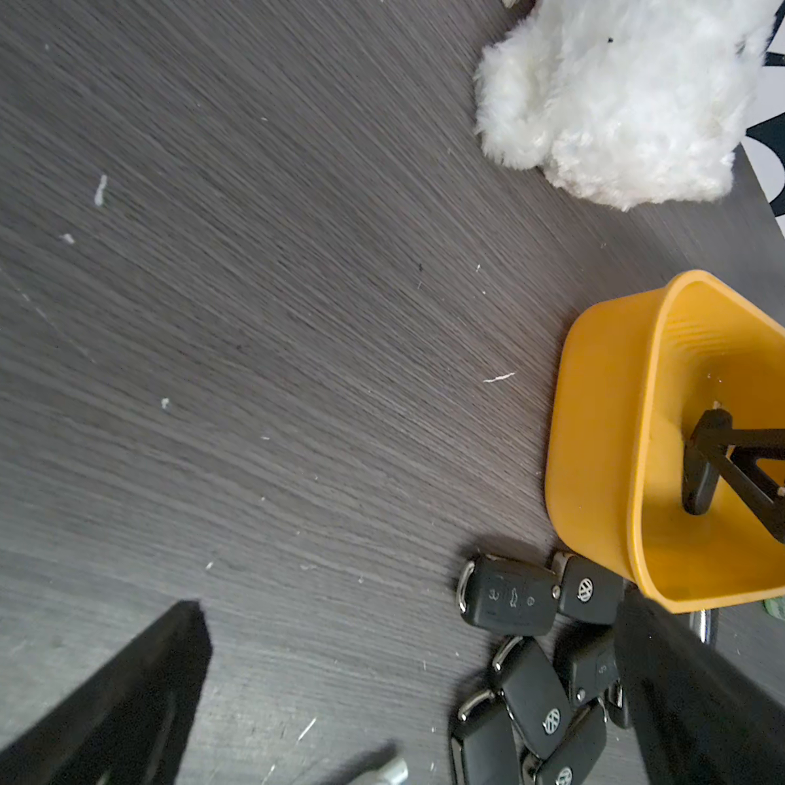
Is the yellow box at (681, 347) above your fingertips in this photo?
yes

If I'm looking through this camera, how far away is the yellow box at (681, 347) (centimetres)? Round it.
33

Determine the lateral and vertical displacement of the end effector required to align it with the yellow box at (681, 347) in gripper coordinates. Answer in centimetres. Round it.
21 right / 4 down

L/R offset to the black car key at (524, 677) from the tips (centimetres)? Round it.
6 right

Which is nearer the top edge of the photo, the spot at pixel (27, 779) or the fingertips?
the fingertips

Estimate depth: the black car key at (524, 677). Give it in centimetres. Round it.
23

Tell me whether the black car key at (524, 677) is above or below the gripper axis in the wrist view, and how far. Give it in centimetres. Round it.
15 down

